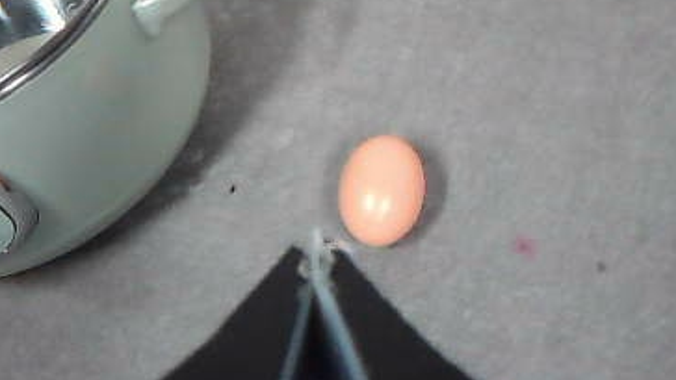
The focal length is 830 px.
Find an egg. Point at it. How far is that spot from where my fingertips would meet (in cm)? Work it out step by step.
Where the fingertips would meet: at (322, 264), depth ≈ 13.4 cm
Egg: at (381, 188), depth ≈ 40.6 cm
Ahead = object depth - fingertip depth = 40.6 - 13.4 = 27.2 cm
Right of the fingertips ≈ 2.8 cm
Down from the fingertips ≈ 1.6 cm
Total distance = √(ahead² + right² + down²) = √(27.2² + 2.8² + 1.6²) = 27.4 cm
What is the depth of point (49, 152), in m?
0.38
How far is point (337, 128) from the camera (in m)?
0.47
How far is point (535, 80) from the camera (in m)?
0.47
